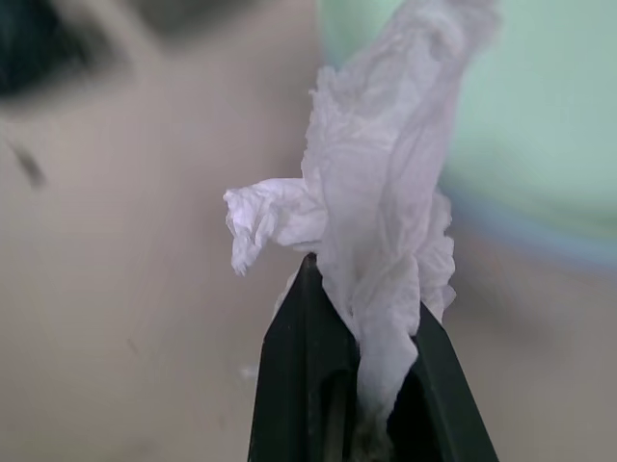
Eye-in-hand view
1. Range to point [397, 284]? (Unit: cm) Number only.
6.6
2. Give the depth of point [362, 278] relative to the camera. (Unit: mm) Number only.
69
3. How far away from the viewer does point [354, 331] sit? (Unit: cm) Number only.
6.6
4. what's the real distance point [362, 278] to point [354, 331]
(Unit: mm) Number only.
9
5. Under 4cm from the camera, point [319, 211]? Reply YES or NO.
NO
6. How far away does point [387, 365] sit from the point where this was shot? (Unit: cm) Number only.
6.1
